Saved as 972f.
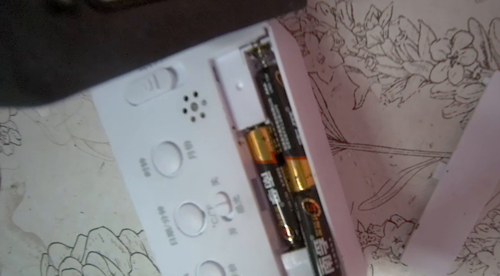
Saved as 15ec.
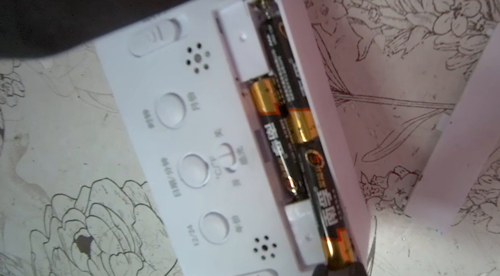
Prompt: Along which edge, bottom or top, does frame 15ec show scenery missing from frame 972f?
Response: Bottom

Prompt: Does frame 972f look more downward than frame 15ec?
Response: No

